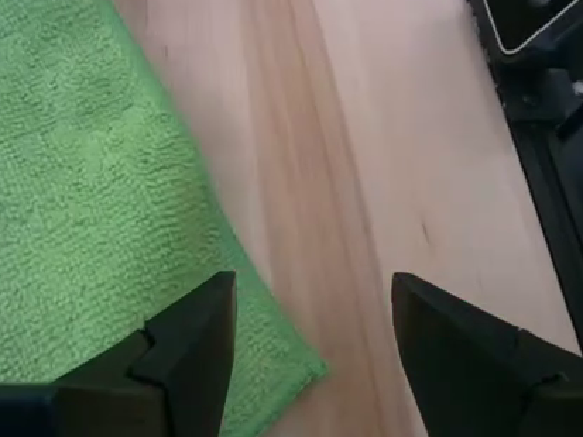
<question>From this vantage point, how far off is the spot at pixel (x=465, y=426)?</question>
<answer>3 inches</answer>
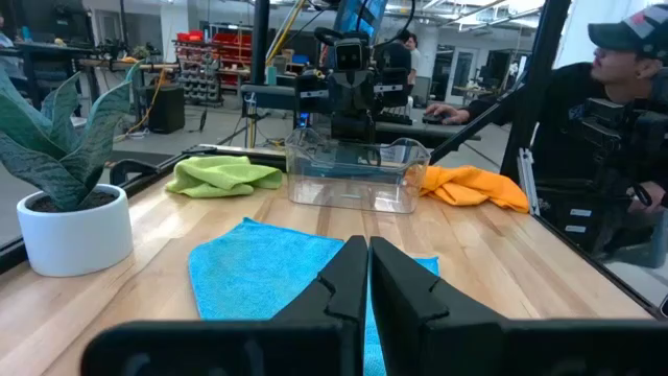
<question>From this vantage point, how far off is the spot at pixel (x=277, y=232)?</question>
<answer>15 inches</answer>
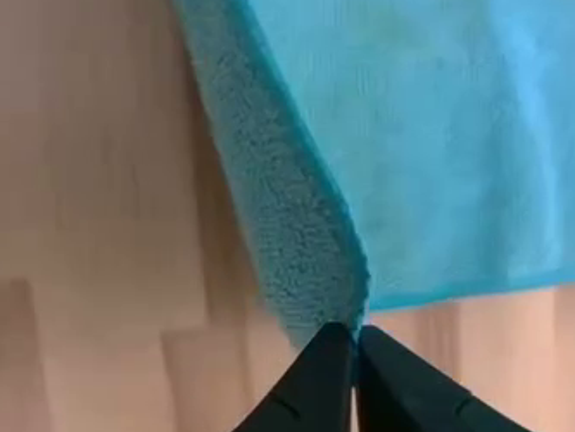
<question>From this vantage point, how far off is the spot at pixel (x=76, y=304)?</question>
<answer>6 inches</answer>
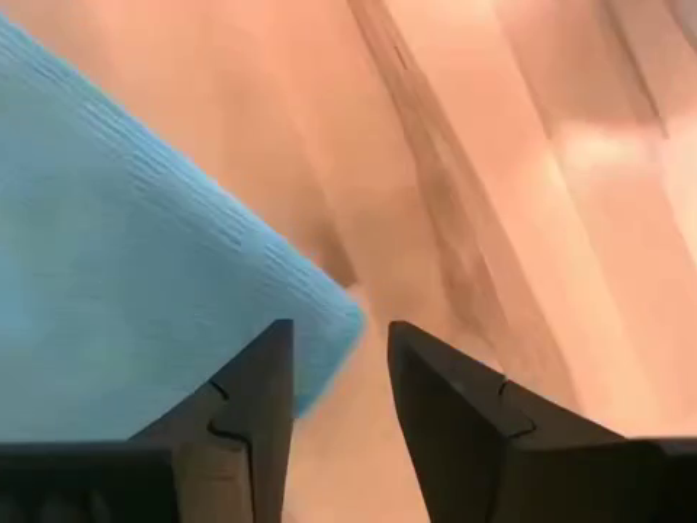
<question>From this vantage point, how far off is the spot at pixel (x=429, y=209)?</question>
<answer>6 inches</answer>
